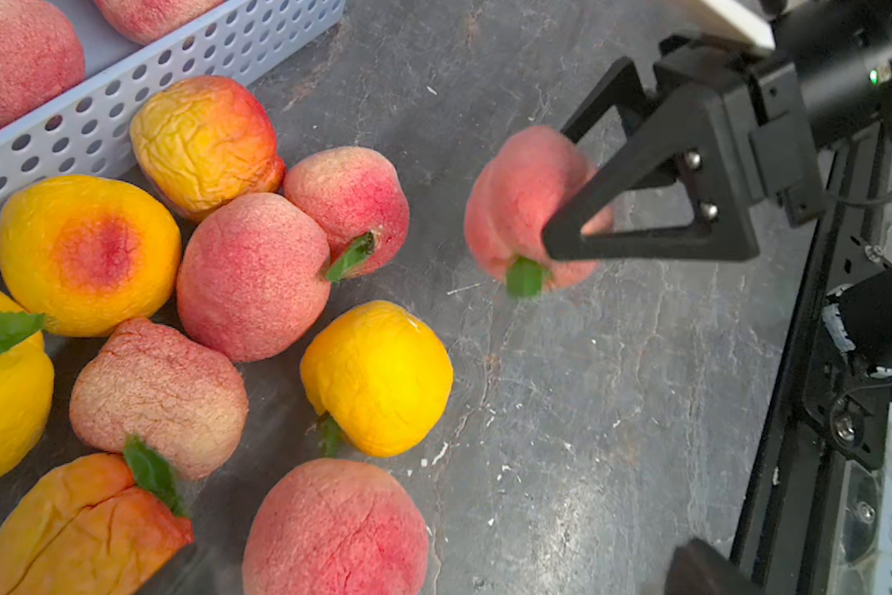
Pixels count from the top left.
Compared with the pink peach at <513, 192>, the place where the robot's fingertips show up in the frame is lower.
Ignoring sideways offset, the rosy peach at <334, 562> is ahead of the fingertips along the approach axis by 7.0 cm.
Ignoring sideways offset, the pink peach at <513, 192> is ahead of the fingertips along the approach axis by 16.2 cm.
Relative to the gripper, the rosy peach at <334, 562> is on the left.
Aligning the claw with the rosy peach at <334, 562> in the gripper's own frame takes 3.8 cm to the left and 9.7 cm down.
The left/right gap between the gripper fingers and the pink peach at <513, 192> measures 3.1 cm to the right.
